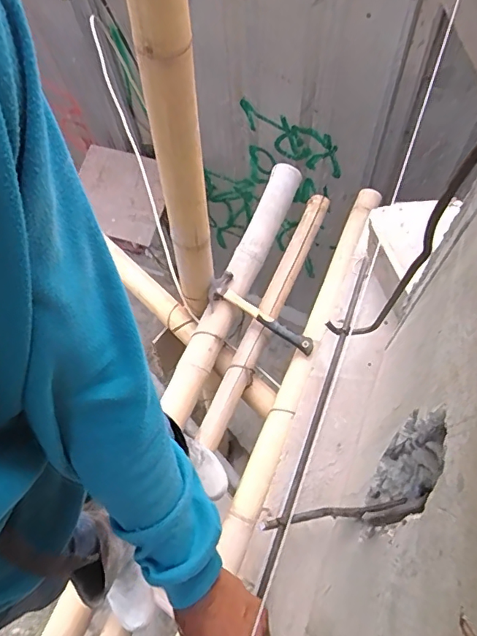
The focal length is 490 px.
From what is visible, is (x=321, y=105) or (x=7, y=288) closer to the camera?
(x=7, y=288)

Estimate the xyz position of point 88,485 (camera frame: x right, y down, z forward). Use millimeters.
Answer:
(-120, 134, 394)

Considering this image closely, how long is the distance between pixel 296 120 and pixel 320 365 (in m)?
1.229

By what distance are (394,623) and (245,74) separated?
1.607 m

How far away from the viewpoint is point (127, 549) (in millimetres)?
1025

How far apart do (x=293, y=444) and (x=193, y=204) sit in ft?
2.071

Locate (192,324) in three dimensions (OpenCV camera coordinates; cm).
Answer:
(-13.3, 1.8, 140.9)

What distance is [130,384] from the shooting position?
1.162 ft

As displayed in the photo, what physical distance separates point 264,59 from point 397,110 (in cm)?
43.6

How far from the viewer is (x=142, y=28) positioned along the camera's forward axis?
70.0cm

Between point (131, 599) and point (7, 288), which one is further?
point (131, 599)

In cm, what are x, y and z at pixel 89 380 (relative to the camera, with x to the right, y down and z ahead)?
(-10.2, 4.3, 33.6)

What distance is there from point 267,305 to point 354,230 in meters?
0.337

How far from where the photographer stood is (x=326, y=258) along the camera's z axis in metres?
2.167

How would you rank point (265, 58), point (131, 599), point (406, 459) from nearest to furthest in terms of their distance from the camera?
point (406, 459) → point (131, 599) → point (265, 58)

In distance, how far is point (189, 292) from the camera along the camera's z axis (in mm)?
1320

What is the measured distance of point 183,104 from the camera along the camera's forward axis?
2.762 ft

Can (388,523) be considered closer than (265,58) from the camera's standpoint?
Yes

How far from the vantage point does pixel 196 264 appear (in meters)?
1.208

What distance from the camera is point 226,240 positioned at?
2.400 metres

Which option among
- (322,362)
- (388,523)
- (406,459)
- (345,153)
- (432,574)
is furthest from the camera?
(345,153)

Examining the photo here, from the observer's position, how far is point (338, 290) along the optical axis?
53.31 inches

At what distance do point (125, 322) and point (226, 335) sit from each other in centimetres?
99.1
